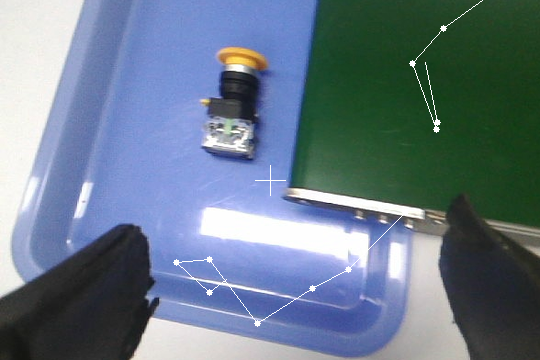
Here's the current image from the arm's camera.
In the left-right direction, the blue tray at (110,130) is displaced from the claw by 13.7 cm left.
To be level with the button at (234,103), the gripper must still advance 21.1 cm.
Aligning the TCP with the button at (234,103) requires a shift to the left.
